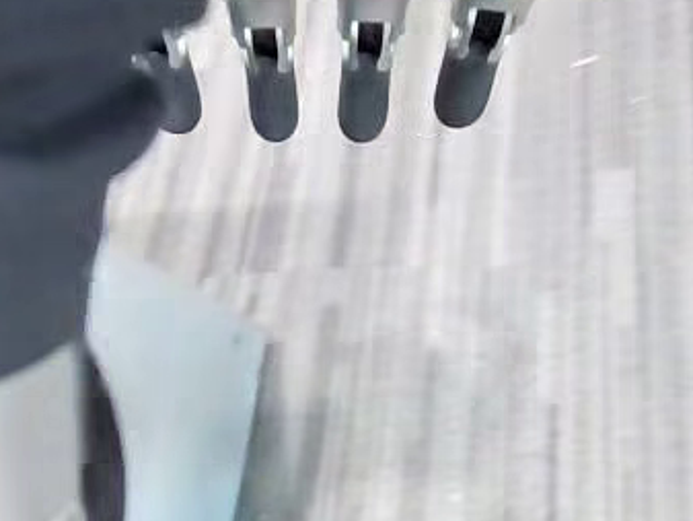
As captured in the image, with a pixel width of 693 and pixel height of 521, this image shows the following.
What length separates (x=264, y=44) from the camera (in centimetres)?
16.6

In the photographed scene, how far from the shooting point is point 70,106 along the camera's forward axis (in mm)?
64

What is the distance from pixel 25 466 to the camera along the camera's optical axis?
0.089m

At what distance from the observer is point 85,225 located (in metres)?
0.074

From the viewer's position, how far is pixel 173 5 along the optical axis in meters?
0.065

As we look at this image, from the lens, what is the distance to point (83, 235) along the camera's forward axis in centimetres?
7.4

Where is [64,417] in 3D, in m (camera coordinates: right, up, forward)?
(-0.040, -0.022, 0.091)

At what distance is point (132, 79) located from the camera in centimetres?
7.0

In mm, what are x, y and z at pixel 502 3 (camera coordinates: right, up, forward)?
(32, 52, 130)

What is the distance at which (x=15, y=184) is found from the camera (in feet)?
0.206

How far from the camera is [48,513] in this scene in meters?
0.099

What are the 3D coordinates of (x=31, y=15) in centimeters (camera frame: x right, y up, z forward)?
(-2.6, 2.1, 5.5)
